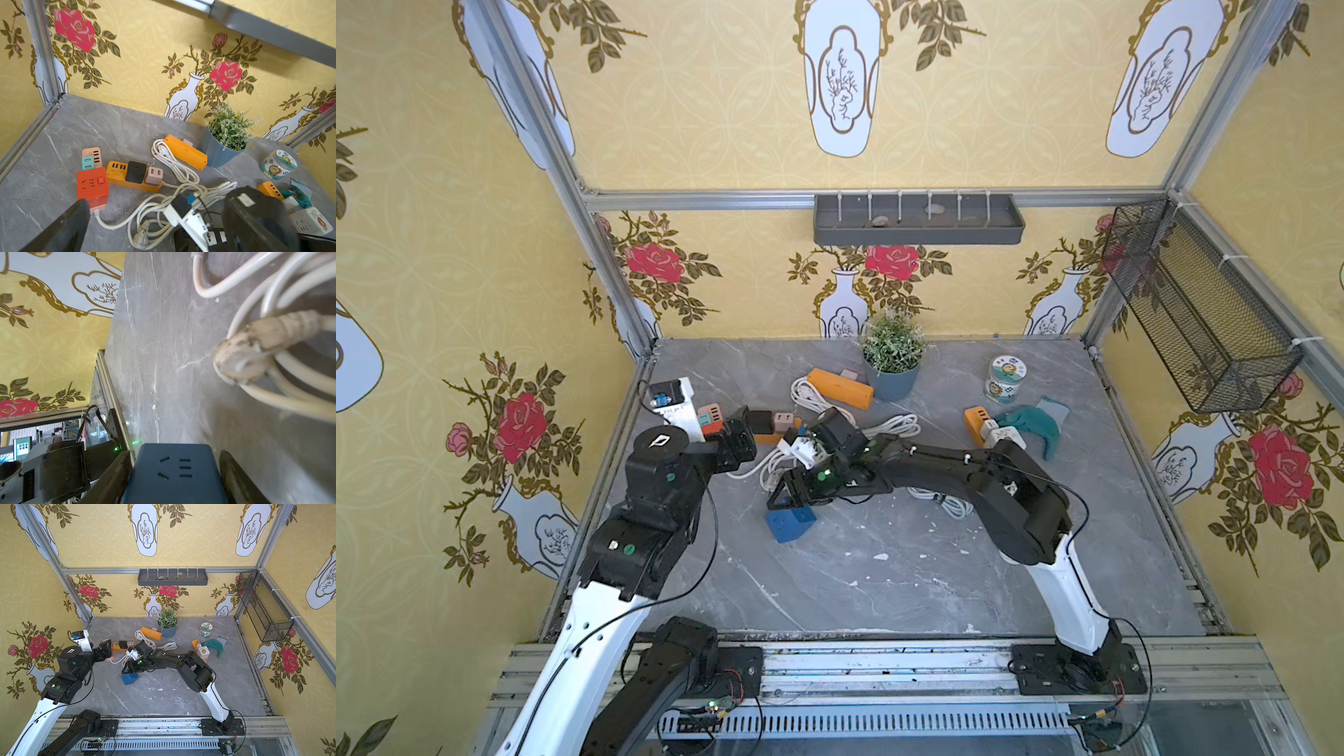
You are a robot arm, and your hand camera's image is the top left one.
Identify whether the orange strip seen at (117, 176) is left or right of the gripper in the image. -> left
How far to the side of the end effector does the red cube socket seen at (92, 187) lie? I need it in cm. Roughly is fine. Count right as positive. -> -13
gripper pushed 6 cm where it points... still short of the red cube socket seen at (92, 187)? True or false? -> True.
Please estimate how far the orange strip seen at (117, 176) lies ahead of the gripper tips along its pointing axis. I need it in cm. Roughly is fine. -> 23
